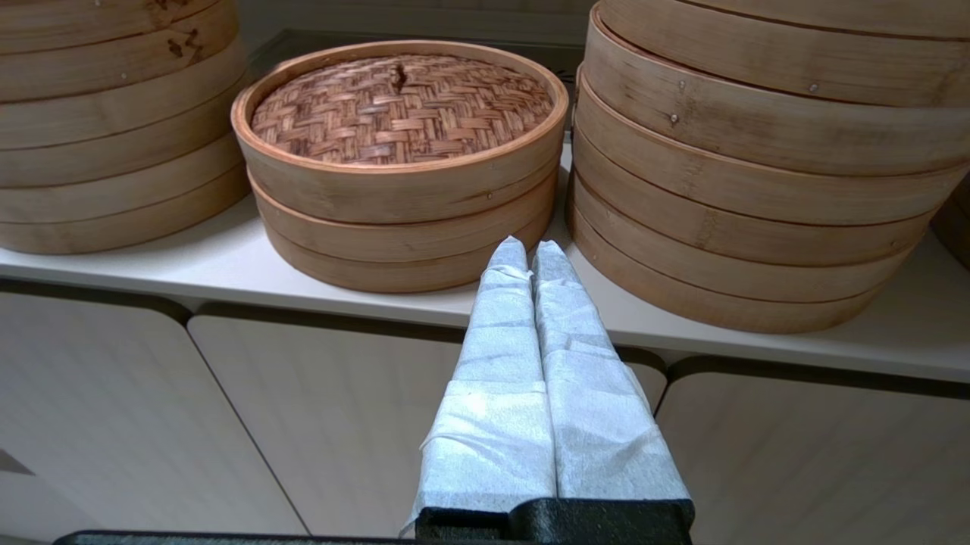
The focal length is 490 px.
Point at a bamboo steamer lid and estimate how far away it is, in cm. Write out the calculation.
Location: (395, 131)
Opposite edges: (236, 132), (562, 132)
Size in pixels = 562 - 236 = 326 px
True size ~ 23.7 cm
Distance from the camera = focal length * true size / size in pixels = 490 * 23.7 / 326 = 35.6 cm
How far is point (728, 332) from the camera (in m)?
0.358
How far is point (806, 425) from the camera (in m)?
0.396
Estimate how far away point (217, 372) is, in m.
0.482
